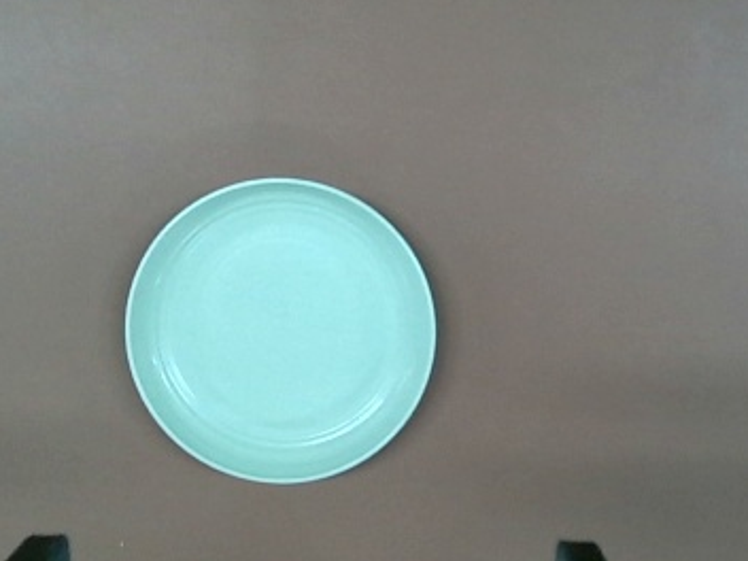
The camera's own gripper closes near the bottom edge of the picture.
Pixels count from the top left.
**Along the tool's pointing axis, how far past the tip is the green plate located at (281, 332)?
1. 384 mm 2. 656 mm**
1.

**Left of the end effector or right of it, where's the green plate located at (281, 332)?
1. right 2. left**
2.

